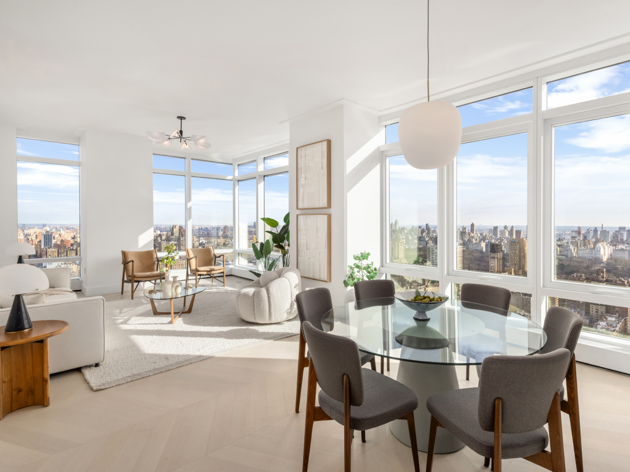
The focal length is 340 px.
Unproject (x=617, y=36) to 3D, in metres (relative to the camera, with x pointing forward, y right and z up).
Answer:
(2.79, 2.55, 1.68)

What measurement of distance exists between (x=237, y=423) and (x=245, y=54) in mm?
3136

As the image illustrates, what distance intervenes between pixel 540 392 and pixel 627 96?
2.99 metres

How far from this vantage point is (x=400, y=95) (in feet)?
13.8

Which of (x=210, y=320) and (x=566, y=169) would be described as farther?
(x=210, y=320)

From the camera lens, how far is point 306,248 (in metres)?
5.06

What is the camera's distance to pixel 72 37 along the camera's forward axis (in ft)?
9.96

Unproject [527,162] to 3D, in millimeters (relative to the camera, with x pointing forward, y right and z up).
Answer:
(3496, 2224, 767)

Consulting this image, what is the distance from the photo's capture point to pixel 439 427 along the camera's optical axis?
6.51 feet

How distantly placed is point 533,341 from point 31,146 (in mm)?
7802

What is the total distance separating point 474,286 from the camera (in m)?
2.99

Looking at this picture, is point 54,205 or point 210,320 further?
point 54,205

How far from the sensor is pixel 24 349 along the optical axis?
2554mm

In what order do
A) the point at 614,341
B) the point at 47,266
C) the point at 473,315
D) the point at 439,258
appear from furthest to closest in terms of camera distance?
1. the point at 47,266
2. the point at 439,258
3. the point at 614,341
4. the point at 473,315

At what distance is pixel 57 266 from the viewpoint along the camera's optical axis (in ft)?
21.1

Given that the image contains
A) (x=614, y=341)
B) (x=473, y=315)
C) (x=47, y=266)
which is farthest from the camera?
(x=47, y=266)

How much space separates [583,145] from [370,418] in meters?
3.27

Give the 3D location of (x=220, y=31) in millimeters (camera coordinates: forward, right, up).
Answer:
(2888, -786, 1713)

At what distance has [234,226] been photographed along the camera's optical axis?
8.41 metres

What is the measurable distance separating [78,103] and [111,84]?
1.11 meters

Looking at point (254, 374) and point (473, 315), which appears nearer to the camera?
point (473, 315)

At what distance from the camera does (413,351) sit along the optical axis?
169 cm

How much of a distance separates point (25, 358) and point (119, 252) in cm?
413
